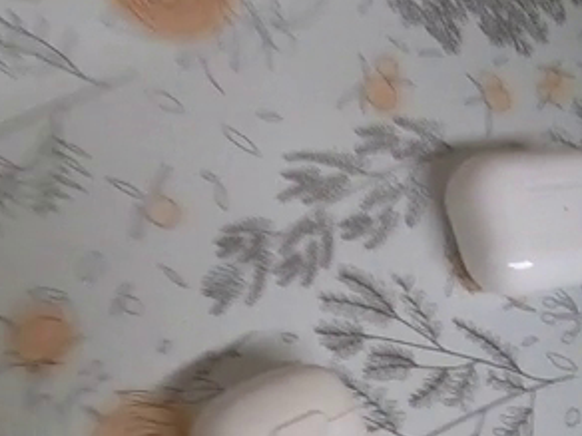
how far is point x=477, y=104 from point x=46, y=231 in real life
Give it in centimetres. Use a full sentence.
From point x=46, y=231 to point x=477, y=104 it is 15.7 centimetres.
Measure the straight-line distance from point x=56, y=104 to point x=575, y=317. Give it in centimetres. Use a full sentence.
A straight line from point x=56, y=104 to point x=575, y=317 would be 17.6 centimetres long.
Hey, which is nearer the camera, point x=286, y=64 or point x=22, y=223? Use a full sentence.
Of point x=286, y=64 and point x=22, y=223, nearest the camera position is point x=22, y=223.
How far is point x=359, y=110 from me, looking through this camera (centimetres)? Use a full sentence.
Relative to the camera, point x=359, y=110 sits at a depth of 25.5 centimetres.
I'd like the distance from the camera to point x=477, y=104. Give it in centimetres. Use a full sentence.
Point x=477, y=104 appears at a camera distance of 28.0 centimetres.
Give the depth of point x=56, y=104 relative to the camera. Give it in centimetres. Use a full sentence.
The distance from the camera to point x=56, y=104 comes out to 20.7 centimetres.
